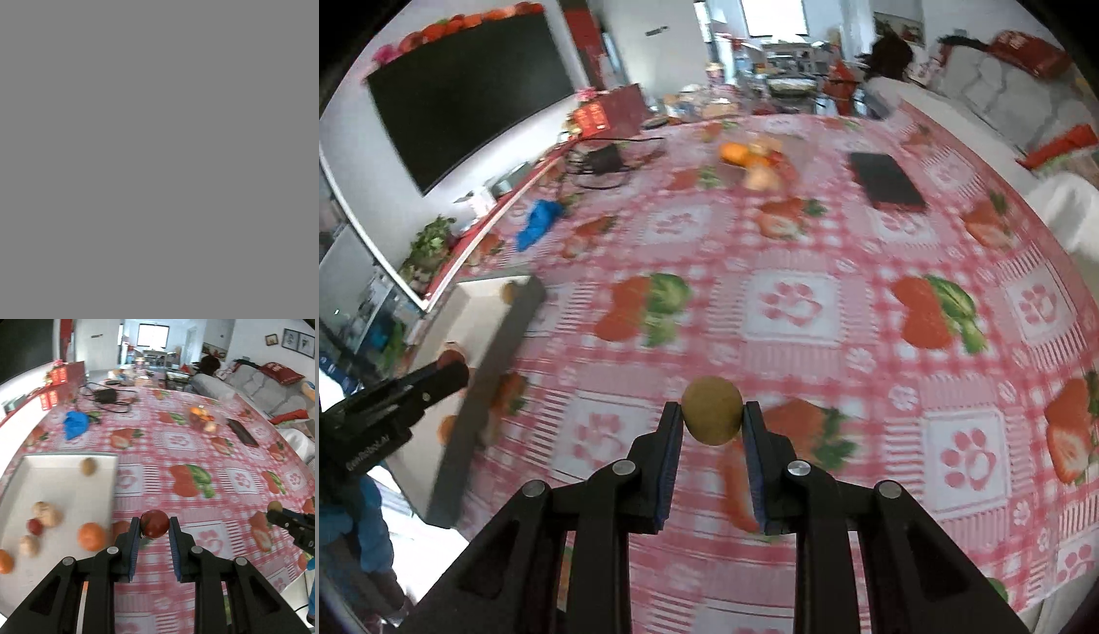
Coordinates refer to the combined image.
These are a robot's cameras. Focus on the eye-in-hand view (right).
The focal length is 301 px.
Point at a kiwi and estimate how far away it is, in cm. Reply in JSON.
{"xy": [713, 411], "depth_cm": 10.6}
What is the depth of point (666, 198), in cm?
36.8
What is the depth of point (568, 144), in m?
1.947
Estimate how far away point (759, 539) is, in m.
0.137
